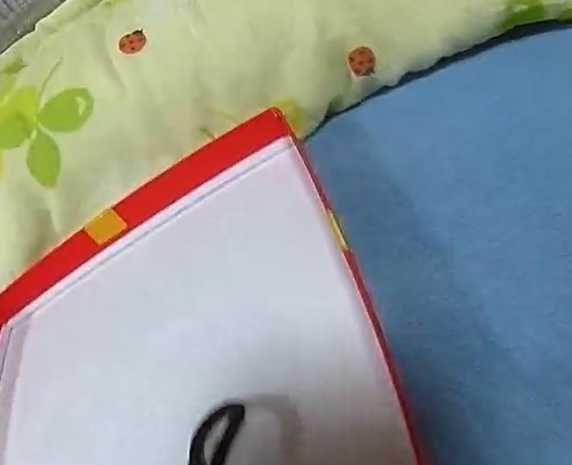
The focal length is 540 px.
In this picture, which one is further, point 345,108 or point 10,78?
point 10,78

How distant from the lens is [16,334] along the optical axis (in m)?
0.356

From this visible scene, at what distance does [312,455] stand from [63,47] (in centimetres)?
33.0

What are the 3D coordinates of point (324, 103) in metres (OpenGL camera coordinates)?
(0.024, 0.080, -0.325)

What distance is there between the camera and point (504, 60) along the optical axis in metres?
0.304

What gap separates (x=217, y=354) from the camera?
0.790ft

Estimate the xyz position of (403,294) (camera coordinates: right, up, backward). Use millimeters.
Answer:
(49, -25, -222)

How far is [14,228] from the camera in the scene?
366 mm

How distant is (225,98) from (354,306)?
16.6 centimetres

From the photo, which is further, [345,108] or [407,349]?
[345,108]

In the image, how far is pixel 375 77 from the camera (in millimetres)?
317

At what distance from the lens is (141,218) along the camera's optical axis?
13.60 inches

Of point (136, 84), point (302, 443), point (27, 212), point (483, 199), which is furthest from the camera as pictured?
point (27, 212)

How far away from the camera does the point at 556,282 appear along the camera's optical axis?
7.55 inches

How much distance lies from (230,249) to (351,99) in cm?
12.3

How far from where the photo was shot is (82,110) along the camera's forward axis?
33.6 cm

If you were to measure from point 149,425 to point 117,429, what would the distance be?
2.2 cm

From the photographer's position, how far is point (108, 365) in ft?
0.904

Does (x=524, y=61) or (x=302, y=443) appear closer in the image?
(x=302, y=443)

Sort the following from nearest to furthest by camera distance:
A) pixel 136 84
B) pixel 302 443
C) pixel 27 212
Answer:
pixel 302 443 < pixel 136 84 < pixel 27 212

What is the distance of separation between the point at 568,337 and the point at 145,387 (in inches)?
7.56

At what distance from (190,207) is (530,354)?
0.742ft

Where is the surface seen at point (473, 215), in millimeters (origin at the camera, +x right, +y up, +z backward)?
(84, 10, -235)
